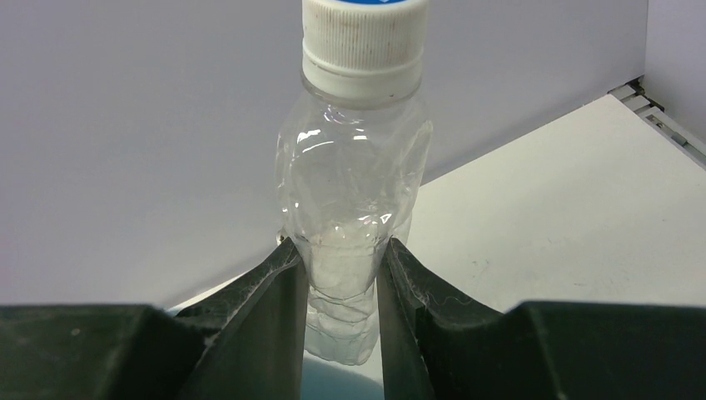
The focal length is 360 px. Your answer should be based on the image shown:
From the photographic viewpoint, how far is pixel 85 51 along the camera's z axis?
39.6 centimetres

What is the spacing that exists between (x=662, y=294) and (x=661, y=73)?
0.31m

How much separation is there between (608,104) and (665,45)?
0.09m

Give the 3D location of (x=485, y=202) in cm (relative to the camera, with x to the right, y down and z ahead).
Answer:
(19.8, 0.4, 52.6)

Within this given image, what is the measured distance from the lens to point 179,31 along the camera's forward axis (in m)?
0.39

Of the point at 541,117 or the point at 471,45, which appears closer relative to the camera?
the point at 471,45

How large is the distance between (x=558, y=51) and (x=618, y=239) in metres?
0.25

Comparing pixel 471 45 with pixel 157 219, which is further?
pixel 157 219

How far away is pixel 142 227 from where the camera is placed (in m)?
0.60

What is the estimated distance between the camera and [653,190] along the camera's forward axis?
0.42m

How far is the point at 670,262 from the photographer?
0.37 m

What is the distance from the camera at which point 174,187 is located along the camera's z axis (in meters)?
0.55

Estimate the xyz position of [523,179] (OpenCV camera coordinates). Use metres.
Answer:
(0.248, -0.028, 0.516)

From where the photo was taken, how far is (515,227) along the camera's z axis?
48.1cm

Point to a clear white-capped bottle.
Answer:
[354,184]

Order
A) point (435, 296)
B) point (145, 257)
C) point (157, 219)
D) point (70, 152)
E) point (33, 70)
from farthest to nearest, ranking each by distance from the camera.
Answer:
point (145, 257) > point (157, 219) > point (70, 152) > point (33, 70) > point (435, 296)

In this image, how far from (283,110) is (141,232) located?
0.34 m

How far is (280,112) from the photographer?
1.588 ft
